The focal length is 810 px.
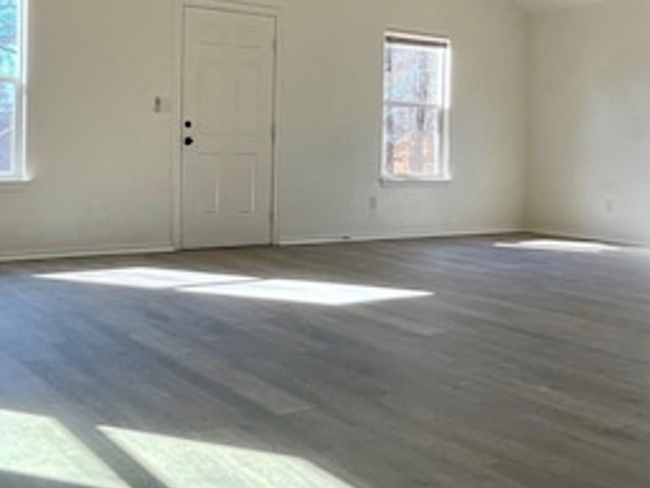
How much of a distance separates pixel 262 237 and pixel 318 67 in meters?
1.68

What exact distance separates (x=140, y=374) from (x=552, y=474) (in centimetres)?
157

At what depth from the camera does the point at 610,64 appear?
831cm

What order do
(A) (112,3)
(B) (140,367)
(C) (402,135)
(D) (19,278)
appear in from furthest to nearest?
1. (C) (402,135)
2. (A) (112,3)
3. (D) (19,278)
4. (B) (140,367)

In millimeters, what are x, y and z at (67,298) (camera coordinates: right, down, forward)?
(-1462, 295, 4553)

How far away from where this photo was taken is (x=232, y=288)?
5093mm

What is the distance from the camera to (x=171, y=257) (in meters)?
6.32

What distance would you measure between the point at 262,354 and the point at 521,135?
6.44 metres

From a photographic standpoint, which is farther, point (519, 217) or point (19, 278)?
point (519, 217)

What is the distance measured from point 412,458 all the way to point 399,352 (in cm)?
122

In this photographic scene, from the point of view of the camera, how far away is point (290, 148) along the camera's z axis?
24.2ft

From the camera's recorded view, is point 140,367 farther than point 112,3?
No

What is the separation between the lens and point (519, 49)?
29.6 feet

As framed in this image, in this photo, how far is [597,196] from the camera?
8.60 meters

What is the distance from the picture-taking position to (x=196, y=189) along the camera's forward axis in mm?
6832

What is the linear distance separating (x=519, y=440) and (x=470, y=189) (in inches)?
252

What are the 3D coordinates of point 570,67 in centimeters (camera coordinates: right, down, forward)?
(264, -194, 870)

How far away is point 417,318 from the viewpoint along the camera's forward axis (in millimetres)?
4340

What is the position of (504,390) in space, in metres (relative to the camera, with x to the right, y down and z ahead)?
(0.67, 0.53, 3.14)

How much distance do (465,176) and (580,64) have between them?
1.70 m

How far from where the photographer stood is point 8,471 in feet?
7.32

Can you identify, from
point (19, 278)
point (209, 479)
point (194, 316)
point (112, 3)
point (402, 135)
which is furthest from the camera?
point (402, 135)

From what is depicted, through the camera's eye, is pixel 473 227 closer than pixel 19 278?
No
